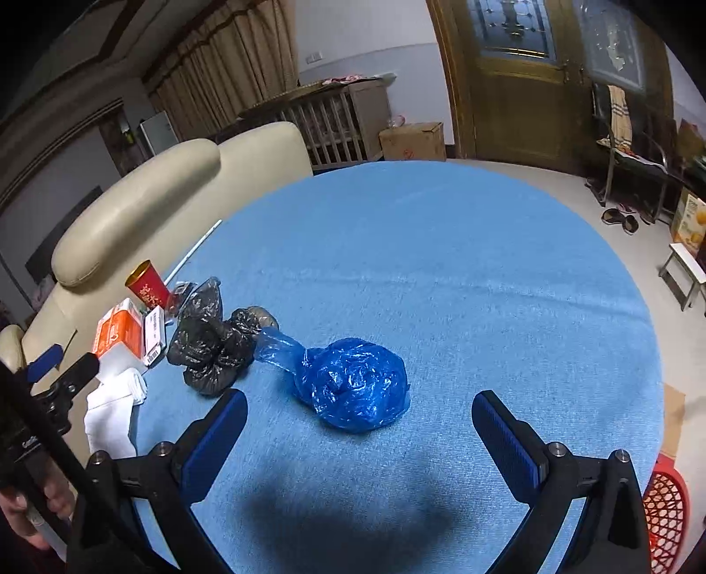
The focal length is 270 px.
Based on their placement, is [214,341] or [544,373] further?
[214,341]

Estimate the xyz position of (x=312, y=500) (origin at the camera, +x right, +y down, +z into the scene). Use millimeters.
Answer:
(-33, 143, 167)

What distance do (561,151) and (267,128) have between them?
7.570 ft

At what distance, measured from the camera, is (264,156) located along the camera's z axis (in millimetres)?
680

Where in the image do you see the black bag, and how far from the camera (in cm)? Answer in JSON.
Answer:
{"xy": [212, 349], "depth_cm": 23.6}

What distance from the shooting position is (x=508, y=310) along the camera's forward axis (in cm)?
23.7

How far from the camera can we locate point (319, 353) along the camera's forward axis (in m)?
0.190

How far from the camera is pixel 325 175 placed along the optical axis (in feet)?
2.023

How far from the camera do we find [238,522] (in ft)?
0.521

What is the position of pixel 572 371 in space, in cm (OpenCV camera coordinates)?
(18.7, 5.2, 17.6)

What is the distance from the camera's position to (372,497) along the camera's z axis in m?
0.161

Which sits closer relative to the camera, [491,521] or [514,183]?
[491,521]

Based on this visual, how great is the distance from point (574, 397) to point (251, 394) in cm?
29.5

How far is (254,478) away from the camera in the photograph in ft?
0.610

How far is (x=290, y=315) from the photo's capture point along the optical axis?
1.008ft

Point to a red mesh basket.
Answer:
[664, 517]

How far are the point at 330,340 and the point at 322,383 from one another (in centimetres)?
9.5

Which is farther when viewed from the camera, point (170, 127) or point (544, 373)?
point (170, 127)

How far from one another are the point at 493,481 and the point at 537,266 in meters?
0.238

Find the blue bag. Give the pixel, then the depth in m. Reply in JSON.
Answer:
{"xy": [353, 382], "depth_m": 0.169}
